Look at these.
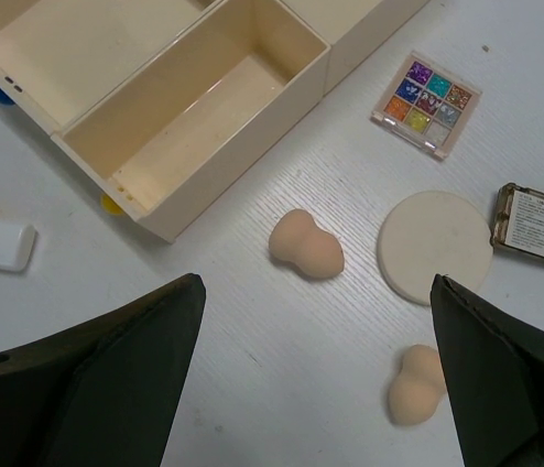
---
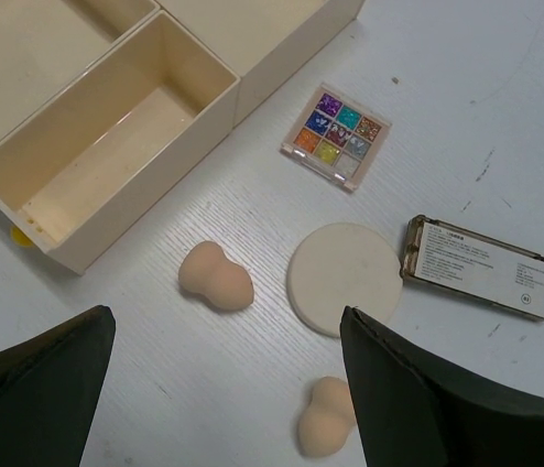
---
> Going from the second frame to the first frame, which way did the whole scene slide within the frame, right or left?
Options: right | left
right
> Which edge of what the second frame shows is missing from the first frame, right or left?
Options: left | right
right
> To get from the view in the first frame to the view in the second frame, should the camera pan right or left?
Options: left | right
right
